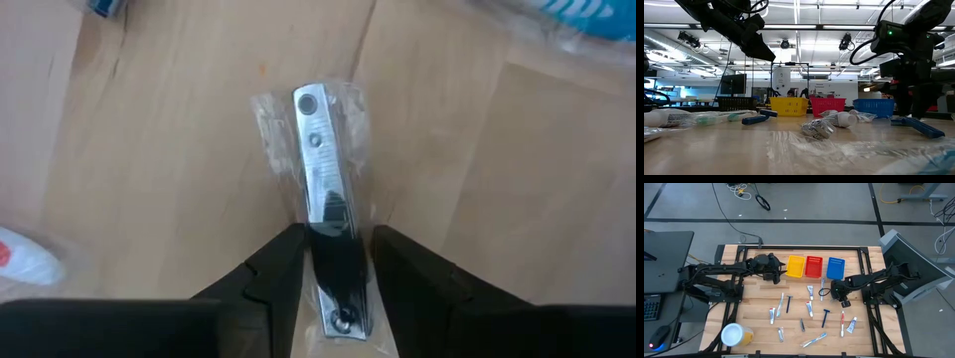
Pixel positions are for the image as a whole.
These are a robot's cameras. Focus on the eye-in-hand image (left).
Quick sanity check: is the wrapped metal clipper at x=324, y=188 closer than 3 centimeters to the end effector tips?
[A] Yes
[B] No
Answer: [A] Yes
